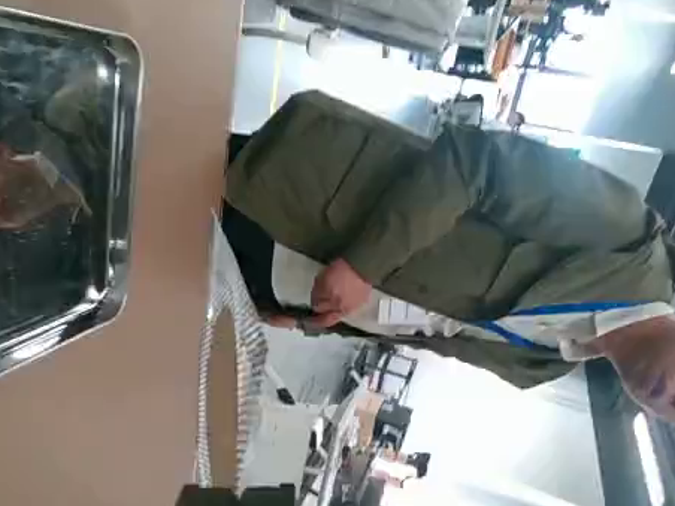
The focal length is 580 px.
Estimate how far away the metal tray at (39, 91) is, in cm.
45.5
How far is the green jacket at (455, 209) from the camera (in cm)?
88.4
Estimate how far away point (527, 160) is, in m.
0.78
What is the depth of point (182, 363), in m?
0.82
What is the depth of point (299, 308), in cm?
109.3
